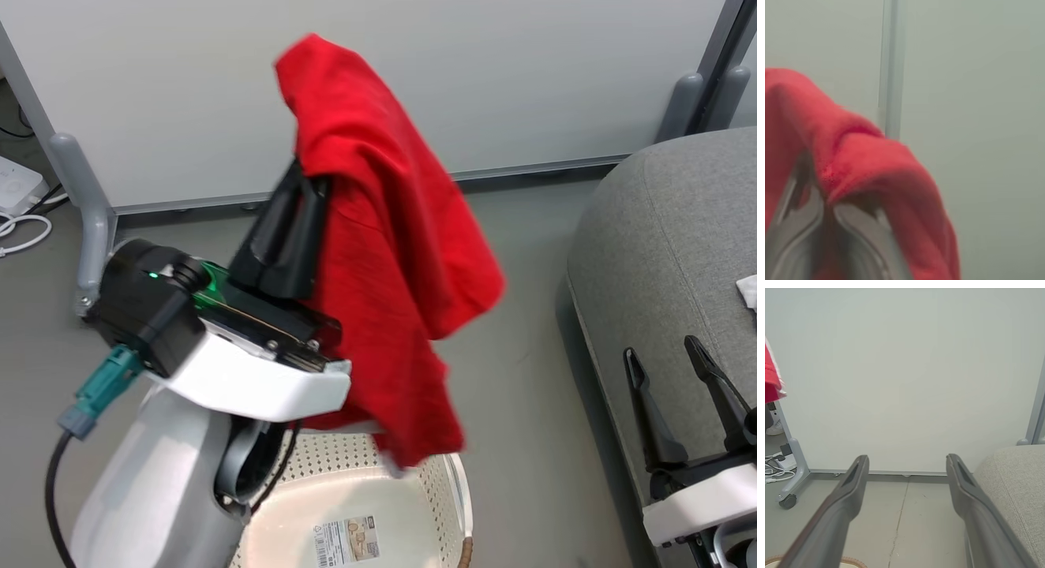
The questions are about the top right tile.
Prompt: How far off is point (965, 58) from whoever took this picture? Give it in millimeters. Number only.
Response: 934

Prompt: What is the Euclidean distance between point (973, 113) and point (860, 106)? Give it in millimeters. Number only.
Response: 341

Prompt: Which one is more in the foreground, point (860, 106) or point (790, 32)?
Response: point (790, 32)

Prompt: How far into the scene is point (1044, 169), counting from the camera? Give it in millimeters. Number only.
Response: 1258

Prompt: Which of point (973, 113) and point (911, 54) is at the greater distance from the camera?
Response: point (973, 113)

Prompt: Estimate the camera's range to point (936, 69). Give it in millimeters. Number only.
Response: 864

